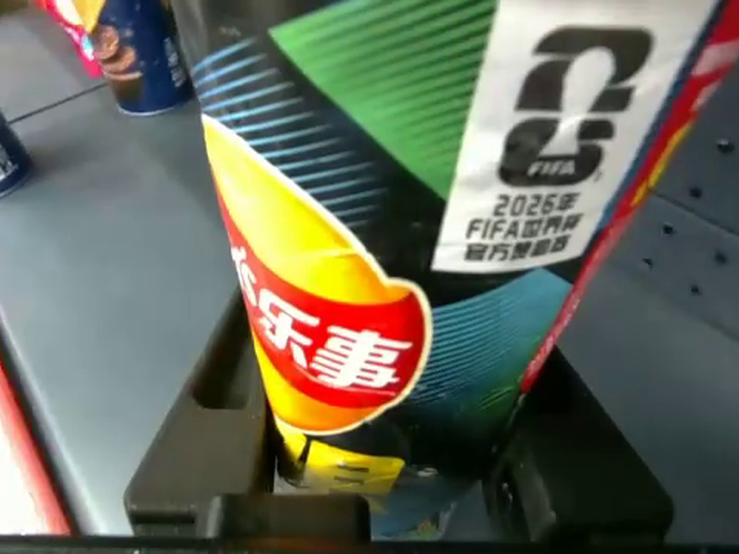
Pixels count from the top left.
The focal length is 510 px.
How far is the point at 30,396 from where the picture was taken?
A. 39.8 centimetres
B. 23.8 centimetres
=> B
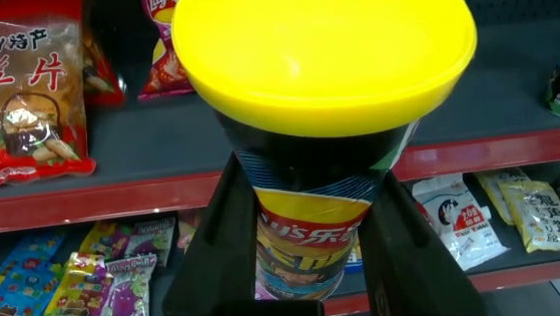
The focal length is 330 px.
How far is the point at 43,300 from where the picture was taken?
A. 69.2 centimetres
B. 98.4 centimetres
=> A
